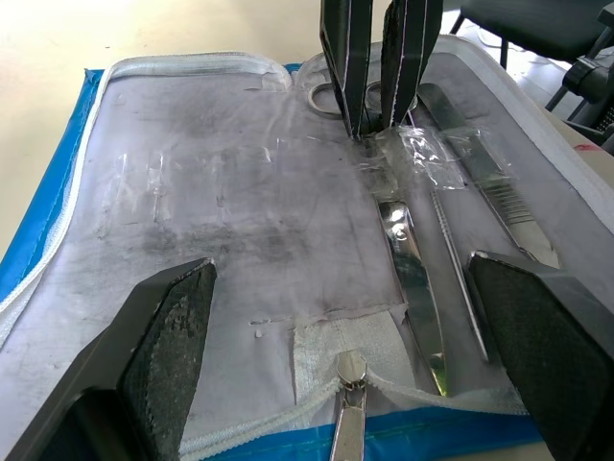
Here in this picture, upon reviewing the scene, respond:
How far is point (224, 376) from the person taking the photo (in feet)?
0.29

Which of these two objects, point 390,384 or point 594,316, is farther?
point 390,384

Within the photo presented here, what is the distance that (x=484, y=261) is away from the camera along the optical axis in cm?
9.4

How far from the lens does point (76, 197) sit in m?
0.12

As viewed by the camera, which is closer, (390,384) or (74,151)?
(390,384)

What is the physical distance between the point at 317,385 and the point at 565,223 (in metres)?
0.09

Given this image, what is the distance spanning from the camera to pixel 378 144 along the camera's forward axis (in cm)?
13.5

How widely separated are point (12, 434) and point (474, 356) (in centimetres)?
10.2

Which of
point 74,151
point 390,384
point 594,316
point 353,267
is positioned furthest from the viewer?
point 74,151

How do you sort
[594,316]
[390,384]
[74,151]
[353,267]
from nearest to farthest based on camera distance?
[594,316], [390,384], [353,267], [74,151]

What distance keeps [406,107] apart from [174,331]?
10.9 centimetres

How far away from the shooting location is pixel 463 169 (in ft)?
0.41

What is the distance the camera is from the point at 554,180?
0.12 meters

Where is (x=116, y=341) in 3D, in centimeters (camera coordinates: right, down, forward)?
(-3.1, 1.8, 6.1)

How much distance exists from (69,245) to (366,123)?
0.11 meters

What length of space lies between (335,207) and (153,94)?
0.10 meters

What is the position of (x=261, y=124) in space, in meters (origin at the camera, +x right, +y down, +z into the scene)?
(-0.018, -0.041, 0.145)

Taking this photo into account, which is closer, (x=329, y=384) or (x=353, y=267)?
(x=329, y=384)

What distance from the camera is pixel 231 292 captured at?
10.2 centimetres

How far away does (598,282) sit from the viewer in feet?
0.32

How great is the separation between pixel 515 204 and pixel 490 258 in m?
0.04

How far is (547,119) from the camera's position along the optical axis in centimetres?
13.8

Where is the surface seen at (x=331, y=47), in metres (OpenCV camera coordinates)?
(0.008, -0.064, 0.131)
